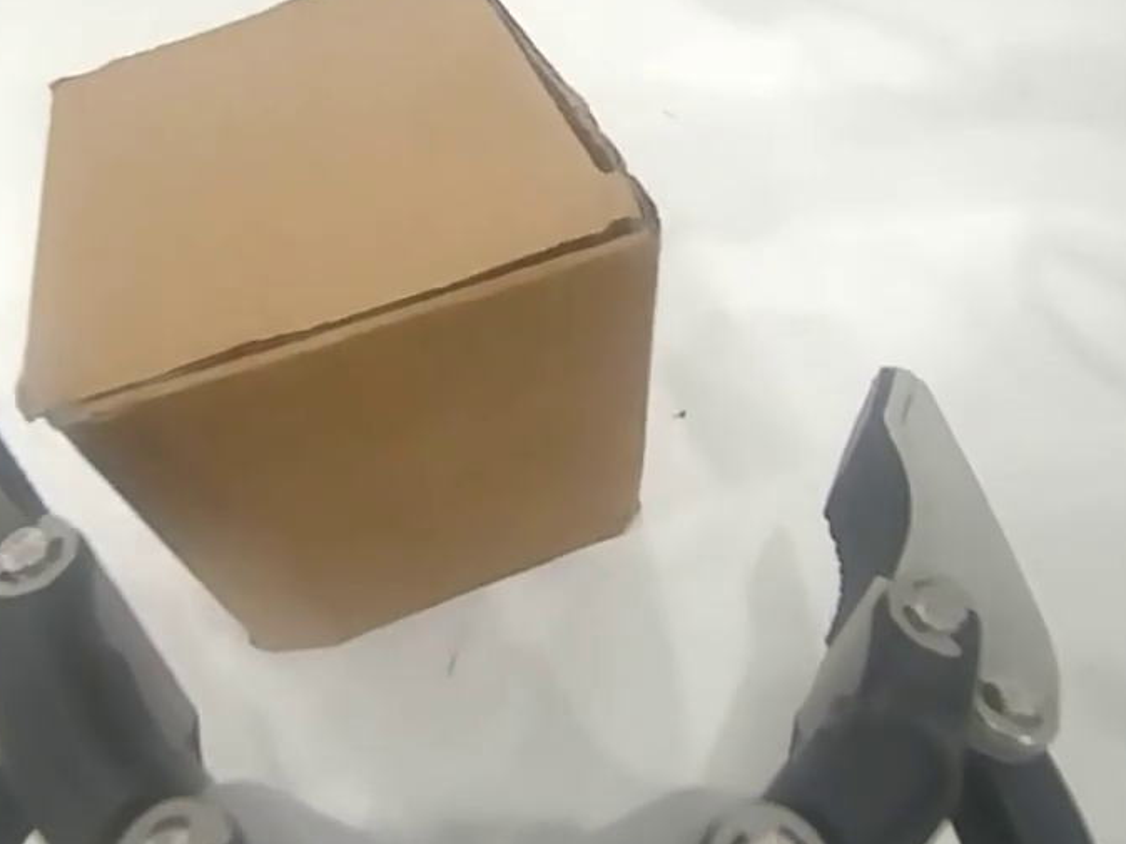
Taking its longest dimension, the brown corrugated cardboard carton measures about 4.3 inches.
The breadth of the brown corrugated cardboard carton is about 3.0 inches.
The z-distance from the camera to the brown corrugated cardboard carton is 3.9 inches.
